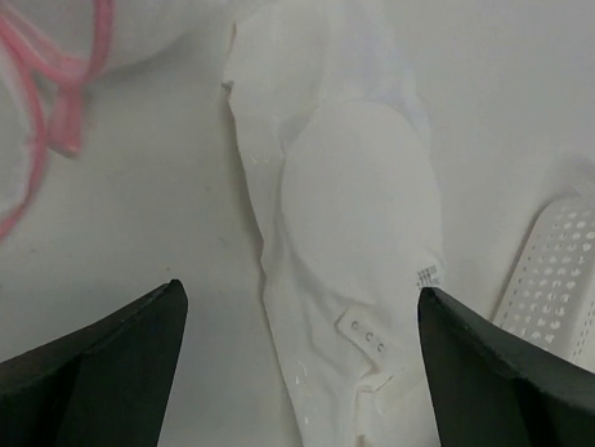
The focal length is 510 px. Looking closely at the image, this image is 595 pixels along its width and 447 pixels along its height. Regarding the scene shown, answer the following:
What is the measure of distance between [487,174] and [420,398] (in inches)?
7.57

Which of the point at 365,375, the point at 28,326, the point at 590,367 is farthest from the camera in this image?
the point at 590,367

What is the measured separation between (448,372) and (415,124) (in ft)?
0.91

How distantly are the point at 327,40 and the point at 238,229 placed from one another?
0.13 meters

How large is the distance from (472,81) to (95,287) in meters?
0.32

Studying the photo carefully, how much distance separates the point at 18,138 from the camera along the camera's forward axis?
0.749 feet

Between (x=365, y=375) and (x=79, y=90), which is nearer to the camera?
(x=79, y=90)

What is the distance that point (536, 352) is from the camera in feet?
0.30

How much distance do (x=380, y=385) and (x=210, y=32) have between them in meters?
0.25

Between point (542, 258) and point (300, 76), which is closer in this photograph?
point (300, 76)

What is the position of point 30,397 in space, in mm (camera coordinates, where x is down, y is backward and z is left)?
(25, -73, 39)

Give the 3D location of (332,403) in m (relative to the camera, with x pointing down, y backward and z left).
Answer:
(0.123, -0.341, -0.024)

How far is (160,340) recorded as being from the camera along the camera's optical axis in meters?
0.13

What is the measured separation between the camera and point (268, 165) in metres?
0.30

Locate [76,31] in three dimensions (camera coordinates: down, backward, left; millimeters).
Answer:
(-75, -201, 86)

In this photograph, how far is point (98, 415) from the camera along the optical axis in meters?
0.09

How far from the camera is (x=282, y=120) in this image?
0.30 m

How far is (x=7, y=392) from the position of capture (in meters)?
0.07

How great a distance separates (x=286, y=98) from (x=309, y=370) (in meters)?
0.17

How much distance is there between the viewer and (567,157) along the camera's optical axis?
1.605 ft

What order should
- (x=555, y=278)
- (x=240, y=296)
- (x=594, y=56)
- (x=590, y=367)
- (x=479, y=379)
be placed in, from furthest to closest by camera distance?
(x=590, y=367) → (x=594, y=56) → (x=555, y=278) → (x=240, y=296) → (x=479, y=379)

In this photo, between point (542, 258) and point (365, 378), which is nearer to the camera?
point (365, 378)

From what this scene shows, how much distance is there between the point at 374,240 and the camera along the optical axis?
0.33 metres
